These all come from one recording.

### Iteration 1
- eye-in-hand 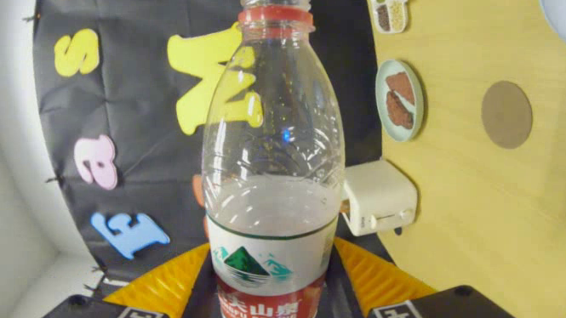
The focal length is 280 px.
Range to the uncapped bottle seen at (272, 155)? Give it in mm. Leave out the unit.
98
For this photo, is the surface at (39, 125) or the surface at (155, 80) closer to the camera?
surface at (155, 80)
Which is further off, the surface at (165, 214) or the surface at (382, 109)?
surface at (165, 214)
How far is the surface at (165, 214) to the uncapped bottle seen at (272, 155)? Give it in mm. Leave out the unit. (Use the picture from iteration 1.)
1018

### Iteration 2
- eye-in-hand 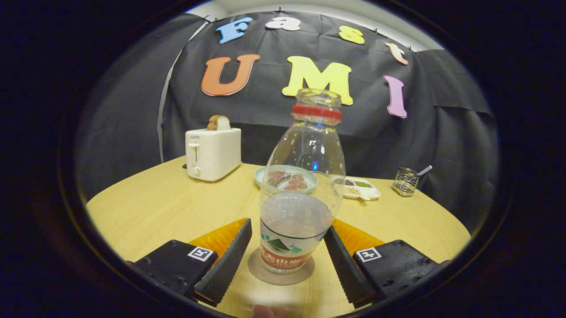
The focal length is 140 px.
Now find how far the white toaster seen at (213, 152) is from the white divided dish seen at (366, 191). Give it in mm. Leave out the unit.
481
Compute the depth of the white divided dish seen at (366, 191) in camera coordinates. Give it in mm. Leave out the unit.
405
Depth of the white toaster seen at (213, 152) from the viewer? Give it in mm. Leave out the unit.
374
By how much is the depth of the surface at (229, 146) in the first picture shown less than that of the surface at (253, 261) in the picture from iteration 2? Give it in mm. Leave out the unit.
48
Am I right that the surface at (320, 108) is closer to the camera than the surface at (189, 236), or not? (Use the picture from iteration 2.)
Yes.
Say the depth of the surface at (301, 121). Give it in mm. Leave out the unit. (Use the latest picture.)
92
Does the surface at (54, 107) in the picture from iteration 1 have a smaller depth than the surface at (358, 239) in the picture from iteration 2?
No.
